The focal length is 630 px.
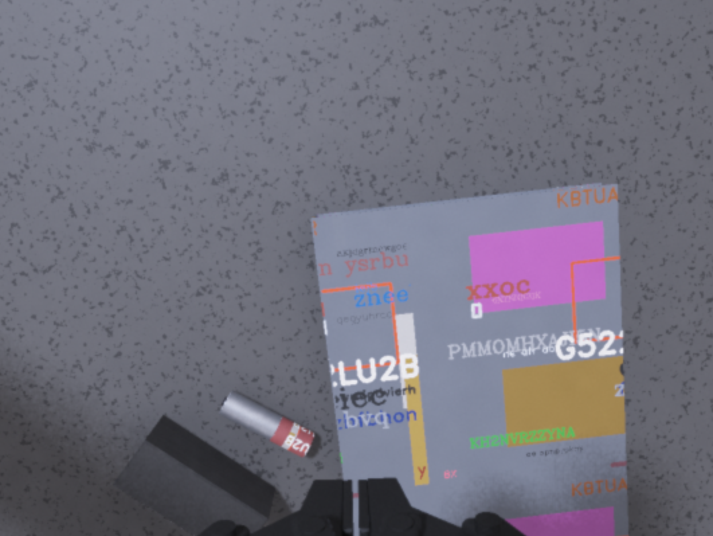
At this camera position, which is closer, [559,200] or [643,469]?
[559,200]

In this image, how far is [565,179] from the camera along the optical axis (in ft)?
1.066

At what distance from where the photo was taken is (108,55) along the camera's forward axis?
12.27 inches

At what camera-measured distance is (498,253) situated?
12.20 inches

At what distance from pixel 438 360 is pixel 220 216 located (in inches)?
5.21

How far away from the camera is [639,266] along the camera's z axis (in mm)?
333

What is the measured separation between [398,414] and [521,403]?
6.4 centimetres

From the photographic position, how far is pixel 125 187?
32.2 cm

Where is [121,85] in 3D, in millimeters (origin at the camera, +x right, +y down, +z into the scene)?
(-114, -89, 314)

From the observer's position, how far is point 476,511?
331 millimetres

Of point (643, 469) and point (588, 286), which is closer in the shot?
point (588, 286)

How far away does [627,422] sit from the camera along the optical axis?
34.7 cm

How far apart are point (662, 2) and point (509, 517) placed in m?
0.273

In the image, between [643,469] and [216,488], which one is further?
[643,469]

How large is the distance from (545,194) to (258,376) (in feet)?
0.574

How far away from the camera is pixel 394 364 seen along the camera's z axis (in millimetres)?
318

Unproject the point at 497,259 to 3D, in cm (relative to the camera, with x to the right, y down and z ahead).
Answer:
(6.9, -0.4, 31.0)
